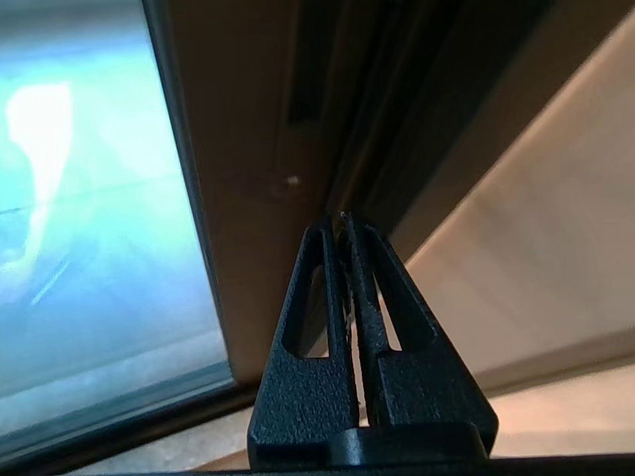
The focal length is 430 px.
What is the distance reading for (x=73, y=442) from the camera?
0.991 meters

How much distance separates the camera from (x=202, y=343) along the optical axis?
1194 mm

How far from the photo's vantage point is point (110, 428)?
3.339 ft

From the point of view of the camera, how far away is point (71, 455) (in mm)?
987

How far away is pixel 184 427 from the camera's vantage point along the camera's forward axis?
1083mm

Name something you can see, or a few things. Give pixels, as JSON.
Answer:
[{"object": "dark frame channel", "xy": [399, 100]}, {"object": "beige wall", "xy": [579, 198]}]
